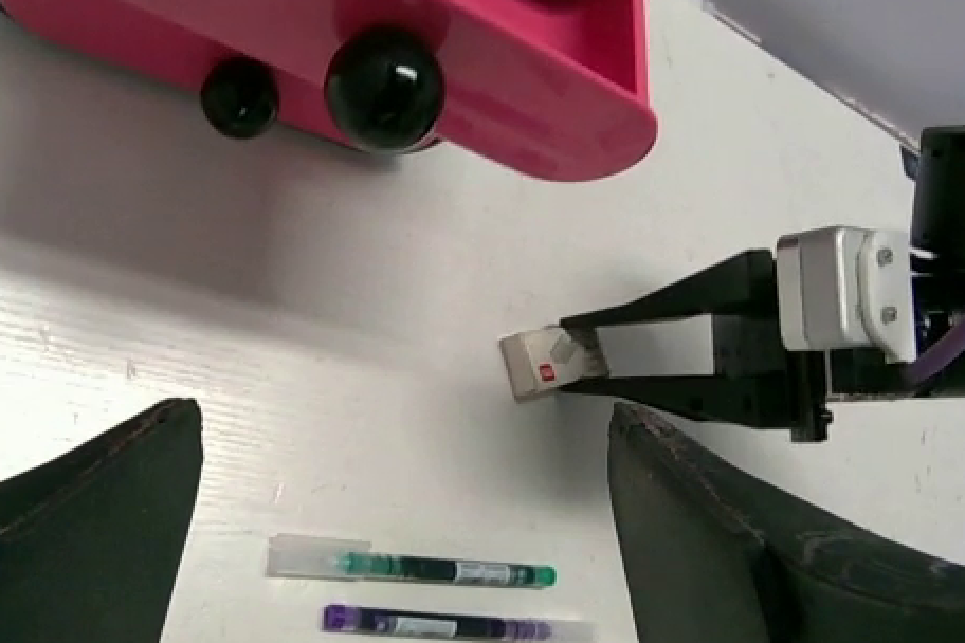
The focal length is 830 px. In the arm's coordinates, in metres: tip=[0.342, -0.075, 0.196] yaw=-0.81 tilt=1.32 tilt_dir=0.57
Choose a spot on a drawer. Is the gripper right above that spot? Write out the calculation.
Drawer: at (407, 1)
Spot straight below the gripper: (103, 529)
Error right in the picture: about 0.007 m
Error up in the picture: about 0.107 m
Picture right, in the arm's axes = (cos(yaw), sin(yaw)) = (cos(-0.81), sin(-0.81)) = (0.689, -0.724)
Picture up, in the arm's axes = (-sin(yaw), cos(yaw)) = (0.724, 0.689)
Move = error right * picture right + error up * picture up = 0.007 * (0.689, -0.724) + 0.107 * (0.724, 0.689) = (0.082, 0.069) m
Target = tip + move = (0.342, -0.075) + (0.082, 0.069) = (0.424, -0.006) m
Length of the move = sqrt(0.082^2 + 0.069^2) = 0.107 m
Lined up (within 0.02 m)? 0.107 >= 0.02, so no
